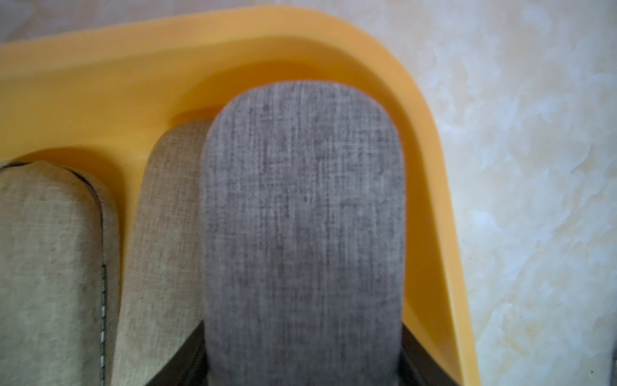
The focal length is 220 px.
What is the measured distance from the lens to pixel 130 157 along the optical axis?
12.3 centimetres

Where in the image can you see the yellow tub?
(234, 50)

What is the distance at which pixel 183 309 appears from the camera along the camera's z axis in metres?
0.095

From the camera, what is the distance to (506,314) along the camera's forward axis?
0.171 meters

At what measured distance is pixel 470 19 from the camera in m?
0.147

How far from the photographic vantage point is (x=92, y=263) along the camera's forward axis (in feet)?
0.346

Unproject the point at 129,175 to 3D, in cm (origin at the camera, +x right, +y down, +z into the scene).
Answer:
(-9.9, -0.6, 12.3)

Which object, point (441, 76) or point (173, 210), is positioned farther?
point (441, 76)

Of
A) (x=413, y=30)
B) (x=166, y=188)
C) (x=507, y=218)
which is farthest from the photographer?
(x=507, y=218)

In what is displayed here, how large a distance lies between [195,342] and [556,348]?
283 millimetres

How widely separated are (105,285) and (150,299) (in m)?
0.042

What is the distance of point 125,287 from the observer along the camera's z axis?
0.096 metres

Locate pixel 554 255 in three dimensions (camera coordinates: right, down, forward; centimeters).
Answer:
(20.2, 5.0, 17.3)

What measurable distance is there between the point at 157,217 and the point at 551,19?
0.280 meters

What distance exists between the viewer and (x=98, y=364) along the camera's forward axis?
10.9 centimetres

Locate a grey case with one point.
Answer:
(300, 217)

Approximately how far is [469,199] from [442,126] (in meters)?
0.054

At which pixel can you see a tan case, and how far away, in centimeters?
(167, 217), 9.4 centimeters

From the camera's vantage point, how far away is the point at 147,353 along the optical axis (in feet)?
0.310

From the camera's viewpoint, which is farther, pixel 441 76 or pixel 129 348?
pixel 441 76
